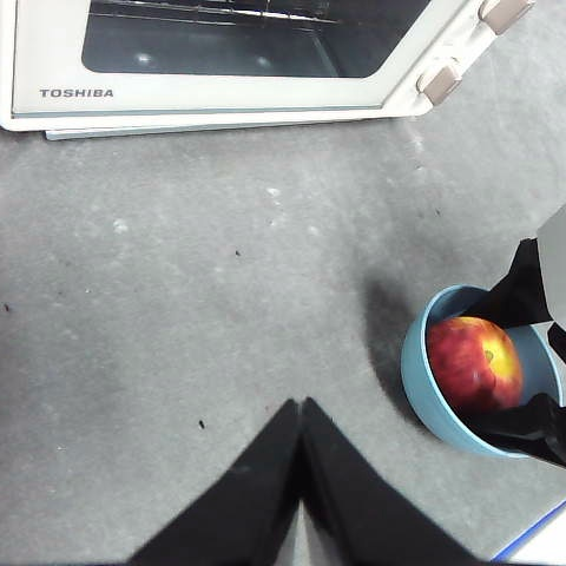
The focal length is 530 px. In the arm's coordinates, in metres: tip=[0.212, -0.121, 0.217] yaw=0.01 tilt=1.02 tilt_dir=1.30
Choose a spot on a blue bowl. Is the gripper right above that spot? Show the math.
Blue bowl: at (416, 380)
Where the gripper would land: (147, 547)
Error right in the picture ≈ 0.150 m
Error up in the picture ≈ 0.100 m
Picture right, in the arm's axes = (cos(yaw), sin(yaw)) = (cos(0.01), sin(0.01)) = (1.000, 0.010)
Picture up, in the arm's axes = (-sin(yaw), cos(yaw)) = (-0.010, 1.000)
Move = error right · picture right + error up · picture up = 0.150 · (1.000, 0.010) + 0.100 · (-0.010, 1.000) = (0.149, 0.102) m
Goal = tip + move = (0.212, -0.121) + (0.149, 0.102) = (0.361, -0.019) m
Distance to move = √(0.149² + 0.102²) = 0.181 m
Lined up (within 0.02 m)? 0.181 ≥ 0.02, so no
